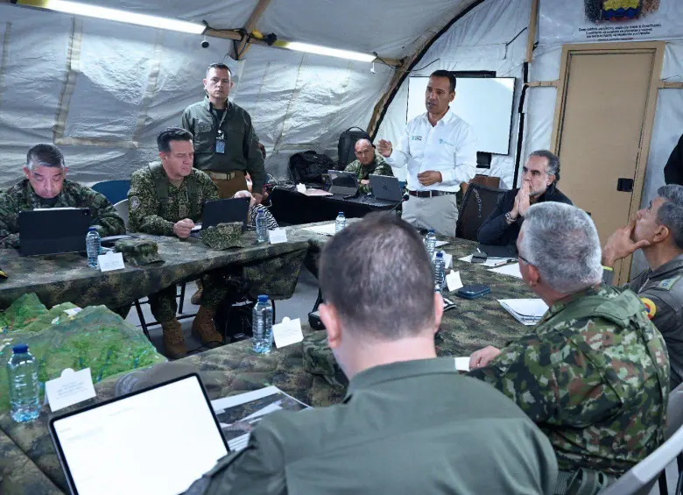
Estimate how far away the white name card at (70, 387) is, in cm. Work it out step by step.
Opposite edges: (45, 396), (92, 378)
Real size ≈ 12.9 cm
Size in pixels = sqrt((92 - 45)^2 + (396 - 378)^2) = 50 px
Focal length ≈ 580 px
Distance = focal length * real size / size in pixels = 580 * 12.9 / 50 = 149.6 cm
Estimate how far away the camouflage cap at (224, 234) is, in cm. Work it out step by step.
Opposite edges: (200, 236), (242, 233)
Real size ≈ 23.8 cm
Size in pixels = sqrt((242 - 200)^2 + (236 - 233)^2) = 42 px
Distance = focal length * real size / size in pixels = 580 * 23.8 / 42 = 328.7 cm
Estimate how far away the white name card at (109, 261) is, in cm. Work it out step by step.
Opposite edges: (97, 263), (124, 263)
Real size ≈ 12.8 cm
Size in pixels = 124 - 97 = 27 px
Distance = focal length * real size / size in pixels = 580 * 12.8 / 27 = 275.0 cm
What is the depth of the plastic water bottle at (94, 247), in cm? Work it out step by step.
Opposite edges: (92, 226), (93, 268)
Real size ≈ 21.0 cm
Size in pixels = sqrt((93 - 92)^2 + (268 - 226)^2) = 42 px
Distance = focal length * real size / size in pixels = 580 * 21.0 / 42 = 290.0 cm
